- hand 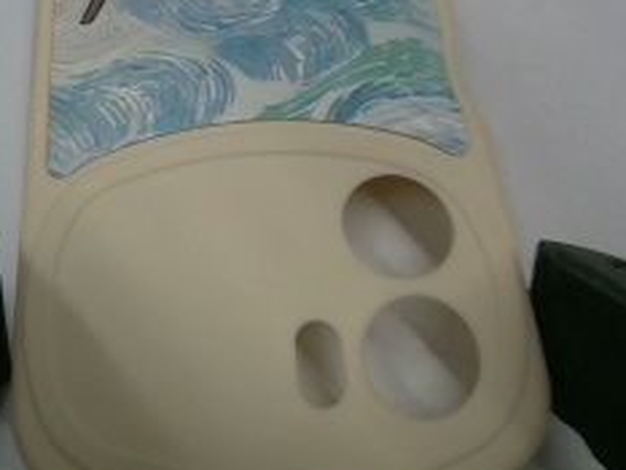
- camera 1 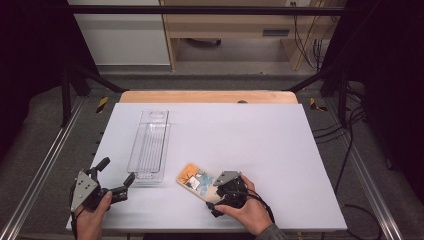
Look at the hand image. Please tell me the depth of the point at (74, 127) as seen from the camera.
Close to 8.6 cm.
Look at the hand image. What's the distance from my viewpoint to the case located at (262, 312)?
Approximately 7.9 cm.
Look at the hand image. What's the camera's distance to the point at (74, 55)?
9.2 cm or so.
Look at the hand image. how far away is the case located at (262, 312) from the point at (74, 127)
Around 4.1 cm.
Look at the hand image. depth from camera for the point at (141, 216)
Somewhere near 8.0 cm.
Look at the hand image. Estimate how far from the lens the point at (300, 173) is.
Roughly 8.5 cm from the viewpoint.
